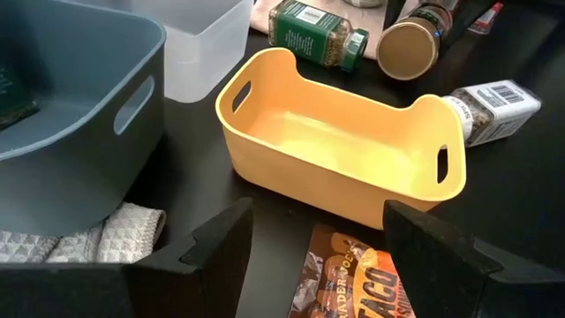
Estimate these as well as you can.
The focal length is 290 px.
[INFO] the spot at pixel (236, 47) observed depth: 11.3 inches.
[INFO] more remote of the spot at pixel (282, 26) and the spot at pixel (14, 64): The spot at pixel (282, 26).
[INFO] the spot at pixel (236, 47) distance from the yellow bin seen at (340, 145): 5.7 inches.
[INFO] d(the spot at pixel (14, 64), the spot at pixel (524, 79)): 21.3 inches.
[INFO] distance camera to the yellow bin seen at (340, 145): 9.7 inches.
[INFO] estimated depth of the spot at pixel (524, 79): 14.4 inches.
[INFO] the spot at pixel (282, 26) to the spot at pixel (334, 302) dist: 10.9 inches.
